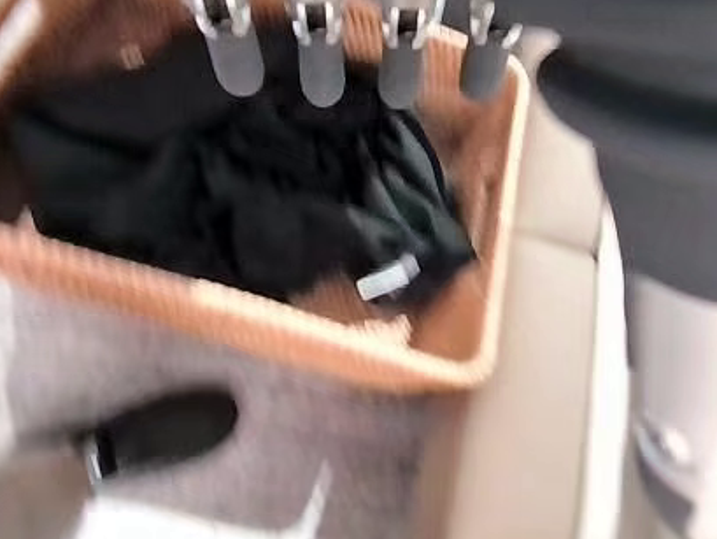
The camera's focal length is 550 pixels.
The distance from the camera to point x=511, y=227 comes out to 456 mm.
The distance from the camera to point x=186, y=27 comes out to 491 mm.
The distance from the camera to point x=132, y=374 comes out to 575 mm.
The distance from the camera to point x=190, y=445 comes out to 558 mm.
The distance from the camera to point x=495, y=329 comes out to 427 mm.
The distance from the camera to point x=444, y=532 comes out to 403 mm.
The actual distance between point x=511, y=227 and point x=134, y=536 is close to 448 mm.
In the real scene, point x=190, y=445 and point x=186, y=27 are separated by 395 mm, point to point.
